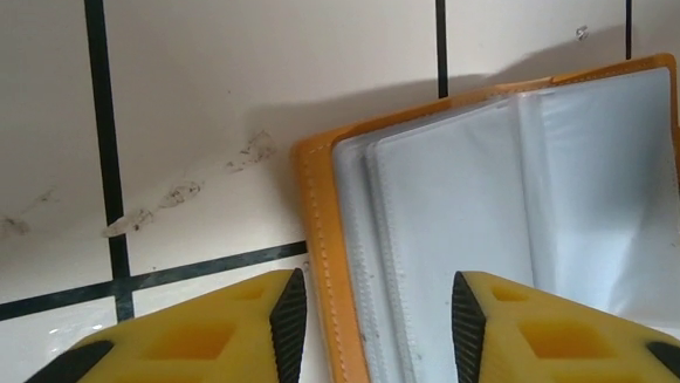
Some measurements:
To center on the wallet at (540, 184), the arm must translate right.
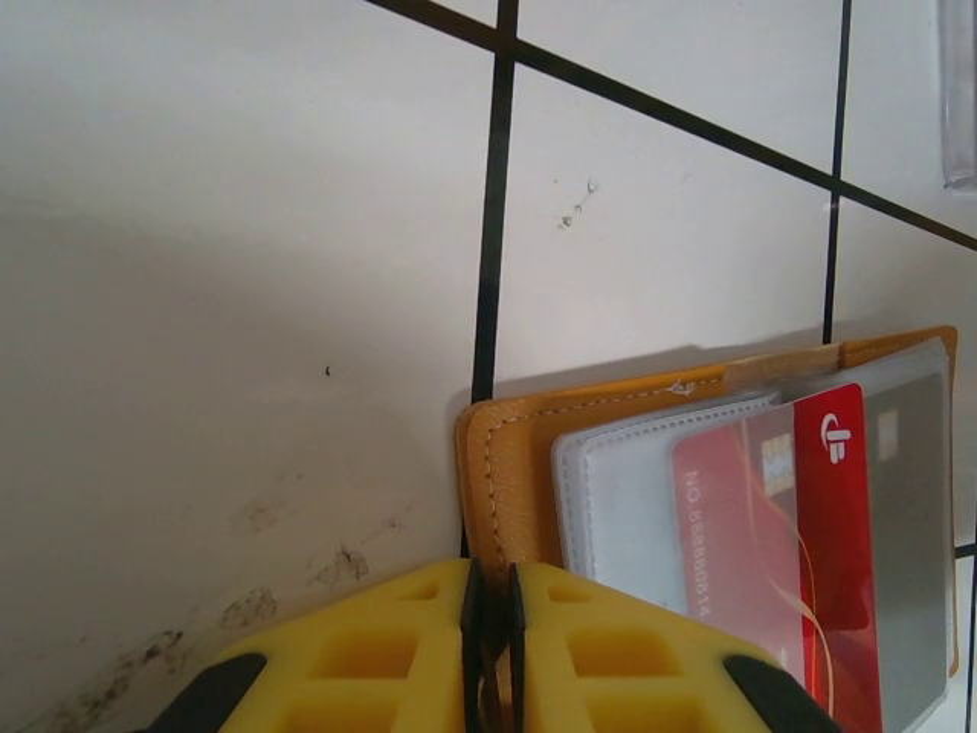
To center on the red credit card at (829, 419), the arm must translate right.
